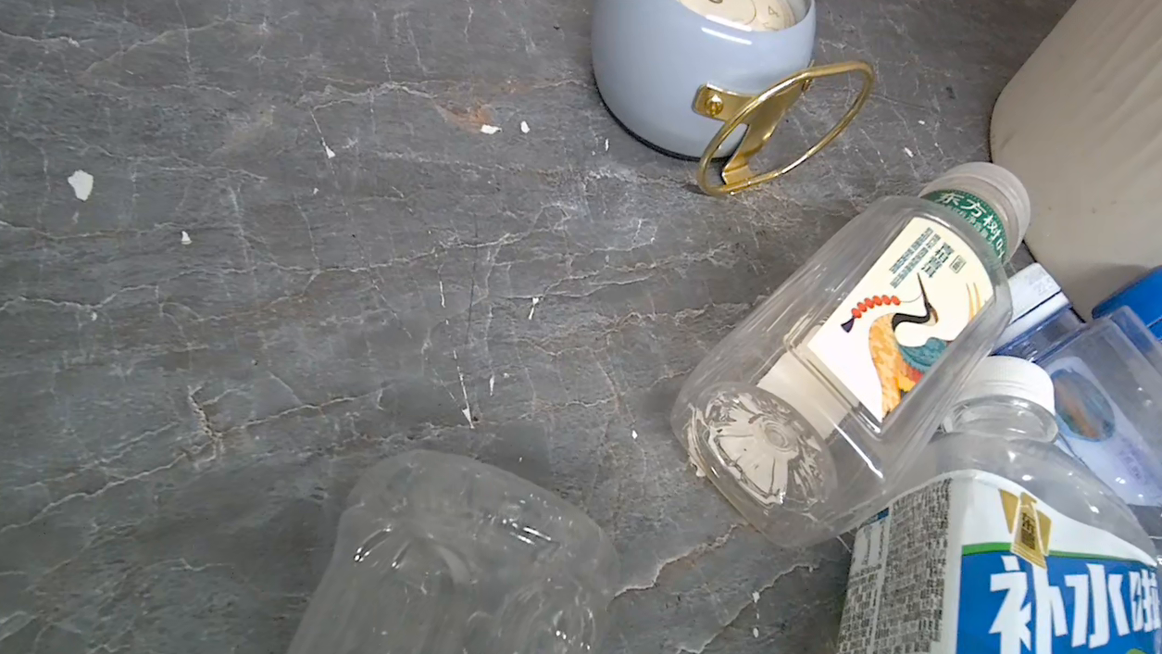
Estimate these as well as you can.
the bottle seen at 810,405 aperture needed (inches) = 2.1
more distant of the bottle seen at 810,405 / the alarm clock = alarm clock
